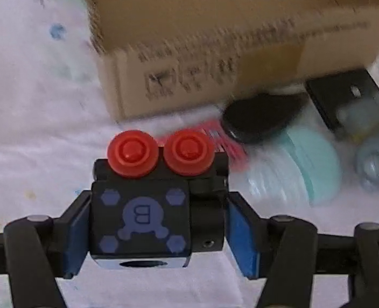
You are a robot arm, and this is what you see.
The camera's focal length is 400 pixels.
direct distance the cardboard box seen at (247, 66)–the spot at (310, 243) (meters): 0.22
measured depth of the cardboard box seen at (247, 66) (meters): 0.29
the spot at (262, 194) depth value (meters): 0.27
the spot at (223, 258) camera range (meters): 0.25
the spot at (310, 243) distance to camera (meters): 0.09
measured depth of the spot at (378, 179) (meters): 0.26
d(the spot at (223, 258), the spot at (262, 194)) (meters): 0.05
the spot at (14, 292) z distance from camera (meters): 0.07
